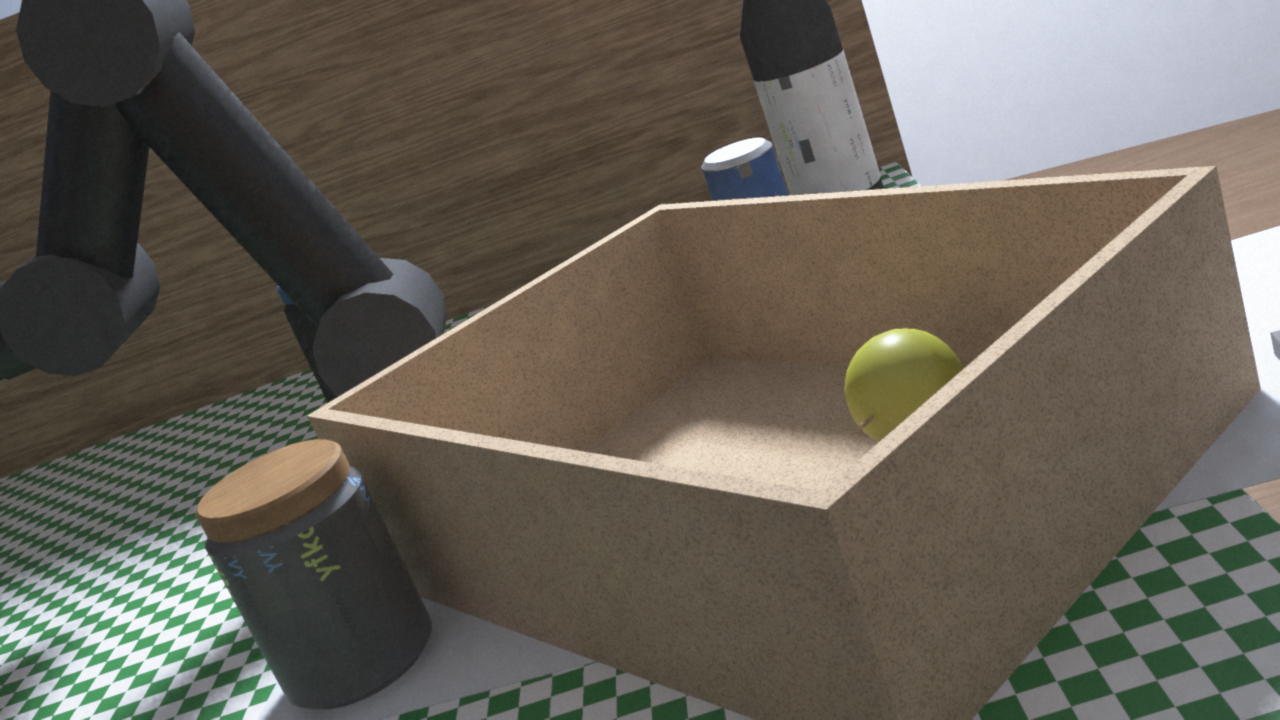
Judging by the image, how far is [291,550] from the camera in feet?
2.09

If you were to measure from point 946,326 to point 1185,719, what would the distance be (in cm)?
33.5

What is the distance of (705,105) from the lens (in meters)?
1.23

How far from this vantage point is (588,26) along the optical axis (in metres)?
1.20

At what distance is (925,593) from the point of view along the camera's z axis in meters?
0.48

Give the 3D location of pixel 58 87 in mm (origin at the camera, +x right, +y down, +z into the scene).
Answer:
(-359, -168, 795)

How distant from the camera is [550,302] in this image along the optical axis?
84.2cm

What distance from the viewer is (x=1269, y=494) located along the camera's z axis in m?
1.59

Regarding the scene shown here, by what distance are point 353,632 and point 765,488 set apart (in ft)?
0.94

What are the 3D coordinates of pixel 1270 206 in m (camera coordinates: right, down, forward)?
(1.168, -0.284, 2.384)

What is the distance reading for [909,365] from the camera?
67.1 cm

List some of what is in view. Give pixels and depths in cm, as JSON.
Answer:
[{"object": "jar", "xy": [315, 574], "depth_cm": 64.3}]

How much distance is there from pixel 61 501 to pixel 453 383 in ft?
1.92

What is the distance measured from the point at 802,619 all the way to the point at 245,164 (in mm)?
526

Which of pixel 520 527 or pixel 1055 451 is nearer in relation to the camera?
pixel 1055 451

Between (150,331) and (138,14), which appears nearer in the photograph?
(138,14)

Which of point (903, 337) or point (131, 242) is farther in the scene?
point (131, 242)

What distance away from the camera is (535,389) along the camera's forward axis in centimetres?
83.7
